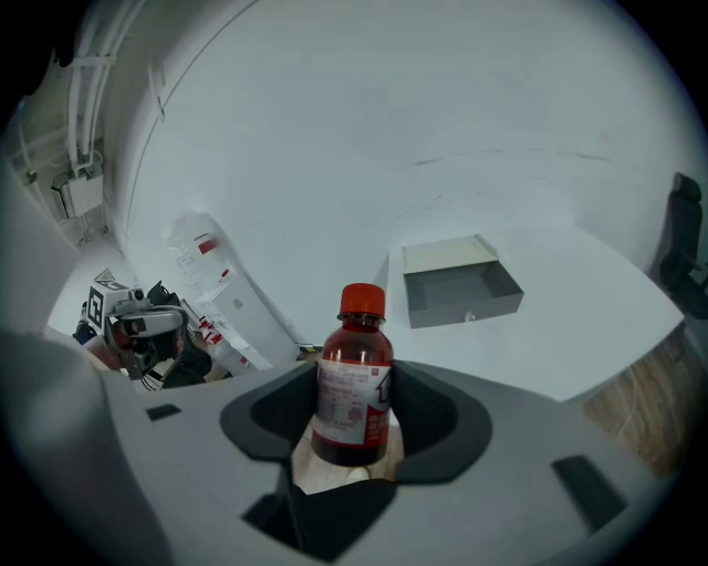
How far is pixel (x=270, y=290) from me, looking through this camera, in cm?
About 94.3 centimetres
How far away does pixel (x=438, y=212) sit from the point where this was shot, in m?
About 0.539 metres
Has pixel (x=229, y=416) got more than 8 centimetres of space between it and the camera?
No
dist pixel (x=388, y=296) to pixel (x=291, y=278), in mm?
About 597 millimetres
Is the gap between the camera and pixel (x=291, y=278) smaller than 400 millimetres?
No
